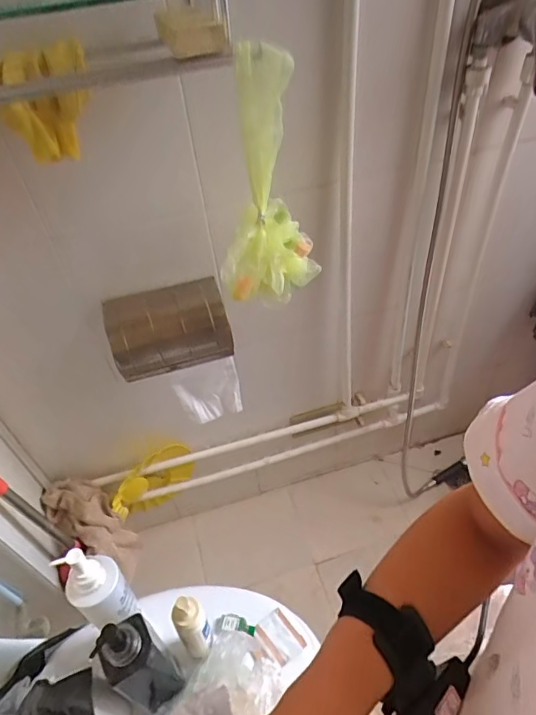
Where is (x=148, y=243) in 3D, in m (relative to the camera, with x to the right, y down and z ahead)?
(-0.237, -0.226, 0.958)

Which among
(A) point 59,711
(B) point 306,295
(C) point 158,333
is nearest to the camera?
(A) point 59,711

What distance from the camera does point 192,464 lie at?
1268 millimetres

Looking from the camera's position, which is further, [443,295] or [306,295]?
[443,295]

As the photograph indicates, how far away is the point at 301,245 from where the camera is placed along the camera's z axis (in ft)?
2.37

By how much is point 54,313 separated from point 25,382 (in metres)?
0.20

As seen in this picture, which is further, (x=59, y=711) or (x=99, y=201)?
(x=99, y=201)

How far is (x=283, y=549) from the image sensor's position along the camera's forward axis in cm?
151.7

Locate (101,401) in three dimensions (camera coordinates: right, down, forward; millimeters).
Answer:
(-433, 115, 1254)

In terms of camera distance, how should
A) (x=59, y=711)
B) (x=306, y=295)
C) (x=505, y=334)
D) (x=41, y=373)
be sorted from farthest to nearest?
1. (x=505, y=334)
2. (x=41, y=373)
3. (x=306, y=295)
4. (x=59, y=711)

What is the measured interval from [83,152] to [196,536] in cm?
105.9

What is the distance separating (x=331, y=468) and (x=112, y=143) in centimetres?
120.2

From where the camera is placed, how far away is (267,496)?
1558mm

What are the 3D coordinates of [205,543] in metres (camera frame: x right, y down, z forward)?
(-0.183, 0.545, 1.420)

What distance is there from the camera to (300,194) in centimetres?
99.5

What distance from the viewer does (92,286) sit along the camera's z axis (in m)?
1.06

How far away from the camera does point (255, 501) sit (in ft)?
5.07

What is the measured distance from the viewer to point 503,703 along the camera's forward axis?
0.894 ft

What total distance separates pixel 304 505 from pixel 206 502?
1.067ft

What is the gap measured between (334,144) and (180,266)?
15.32 inches

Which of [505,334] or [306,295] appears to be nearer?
[306,295]

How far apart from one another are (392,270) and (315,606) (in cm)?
98.2

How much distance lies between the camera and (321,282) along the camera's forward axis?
984 millimetres
